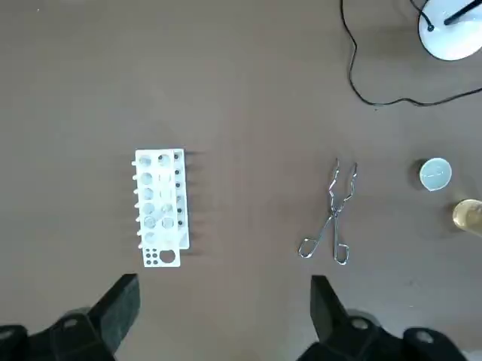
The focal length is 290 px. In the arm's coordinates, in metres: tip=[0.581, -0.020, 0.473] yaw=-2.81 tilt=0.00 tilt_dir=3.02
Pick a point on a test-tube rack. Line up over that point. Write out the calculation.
Test-tube rack: at (160, 208)
Where the gripper would land: (241, 180)
Offset right in the picture ≈ -0.151 m
Offset up in the picture ≈ -0.043 m
Picture right, in the arm's axes = (cos(yaw), sin(yaw)) = (cos(-2.81), sin(-2.81)) = (-0.946, -0.326)
Picture up, in the arm's axes = (-sin(yaw), cos(yaw)) = (0.326, -0.946)
Move = offset right × picture right + offset up × picture up = -0.151 × (-0.946, -0.326) + (-0.043) × (0.326, -0.946) = (0.129, 0.090) m
Goal = tip + move = (0.581, -0.020) + (0.129, 0.090) = (0.710, 0.070) m
Distance to move = √(0.129² + 0.090²) = 0.157 m
Already lined up (within 0.02 m)? 0.157 ≥ 0.02, so no
